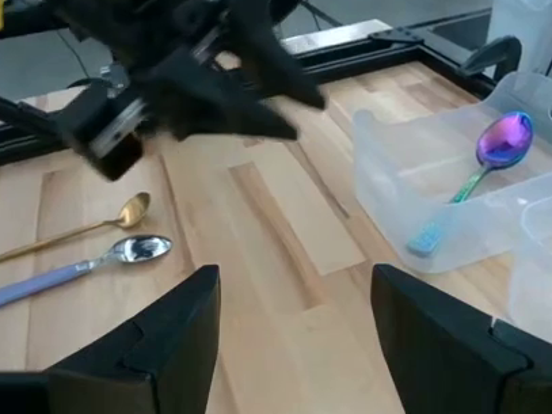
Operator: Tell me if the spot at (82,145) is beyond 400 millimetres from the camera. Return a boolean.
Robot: False
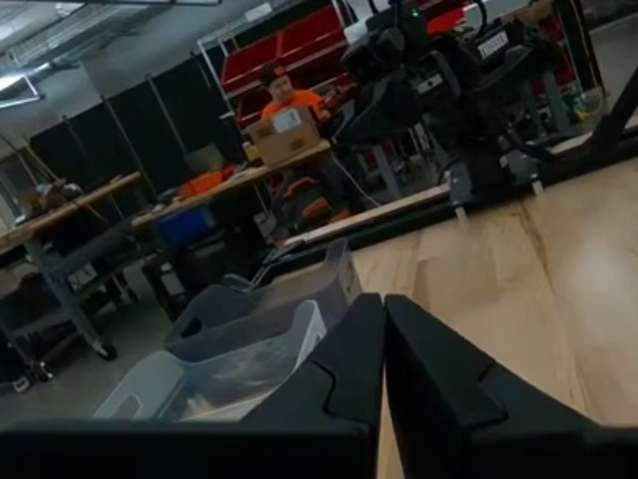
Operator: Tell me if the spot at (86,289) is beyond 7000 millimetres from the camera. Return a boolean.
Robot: False
